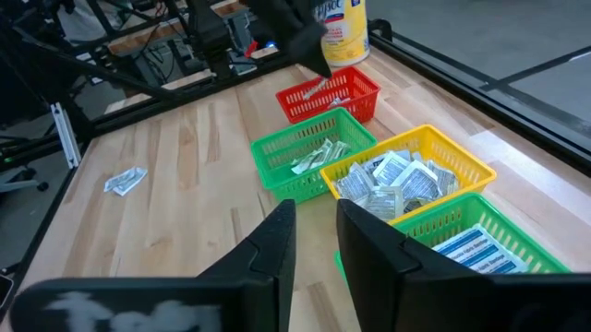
depth reading for the point at (305, 266):
326 mm
depth to the point at (154, 164):
559 mm
depth to the point at (566, 112):
1466 mm
measured depth of the point at (548, 85):
1641 mm
distance from the point at (30, 71) to the point at (548, 85):
2216 mm
depth at the point at (42, 176):
2322 mm
lens-to-point at (400, 227) distance:
274 mm
the point at (566, 112) to the point at (305, 266) straight line:
1792 mm
